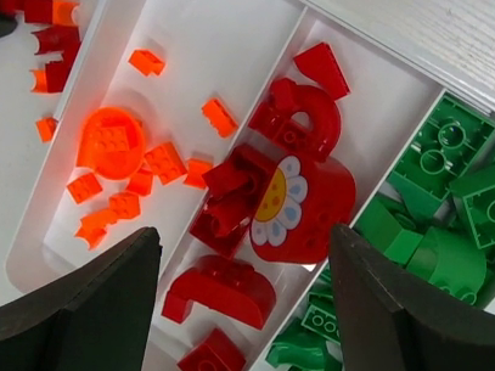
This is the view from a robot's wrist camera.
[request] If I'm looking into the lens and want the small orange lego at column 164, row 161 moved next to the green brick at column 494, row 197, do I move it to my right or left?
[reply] left
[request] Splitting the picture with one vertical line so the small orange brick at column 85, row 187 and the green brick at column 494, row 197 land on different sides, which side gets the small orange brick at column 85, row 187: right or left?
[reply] left
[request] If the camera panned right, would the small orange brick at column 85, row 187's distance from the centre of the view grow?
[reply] yes
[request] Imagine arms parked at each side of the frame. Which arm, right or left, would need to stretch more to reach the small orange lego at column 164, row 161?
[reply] right
